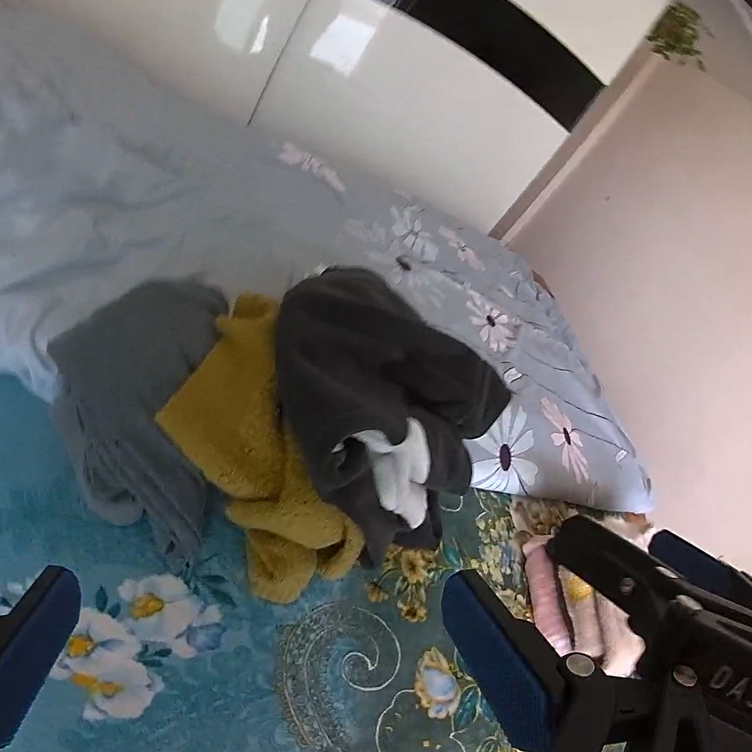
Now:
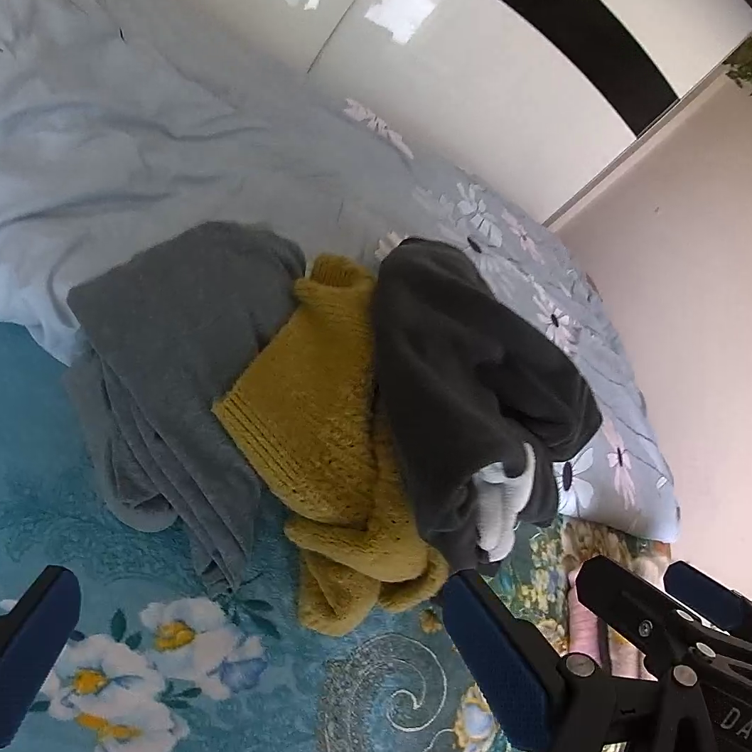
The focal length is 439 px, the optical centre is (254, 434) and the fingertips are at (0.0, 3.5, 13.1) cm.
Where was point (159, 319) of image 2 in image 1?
[112, 357]
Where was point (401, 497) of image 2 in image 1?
[302, 469]
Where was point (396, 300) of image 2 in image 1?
[295, 322]
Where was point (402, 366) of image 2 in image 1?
[296, 371]
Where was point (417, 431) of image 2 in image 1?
[305, 417]
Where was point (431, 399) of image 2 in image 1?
[317, 392]
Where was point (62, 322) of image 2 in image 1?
[44, 369]
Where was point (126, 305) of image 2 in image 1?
[89, 350]
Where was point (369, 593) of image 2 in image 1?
[303, 559]
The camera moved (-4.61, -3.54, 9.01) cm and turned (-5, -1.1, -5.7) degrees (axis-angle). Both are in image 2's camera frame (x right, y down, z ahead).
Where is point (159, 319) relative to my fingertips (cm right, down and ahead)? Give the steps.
In image 1: (112, 357)
Lens distortion: too large to triangulate
Estimated depth: about 25.7 cm
Right of the camera: about -5.8 cm
Down from the camera: about -7.0 cm
From the fingertips = (right, down, depth) - fingertips = (-5.8, -7.0, 25.7) - (0.0, 3.5, 13.1) = (-5.8, -10.5, 12.6) cm
Would closing now pinch that exact spot? no
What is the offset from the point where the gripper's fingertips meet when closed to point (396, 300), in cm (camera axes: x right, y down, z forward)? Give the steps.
In image 1: (295, 322)
Lens distortion: too large to triangulate
Estimated depth: about 30.2 cm
Right of the camera: about 10.5 cm
Down from the camera: about -9.9 cm
From the fingertips = (right, down, depth) - fingertips = (10.5, -9.9, 30.2) - (0.0, 3.5, 13.1) = (10.5, -13.4, 17.1) cm
Would closing now pinch that exact spot? no
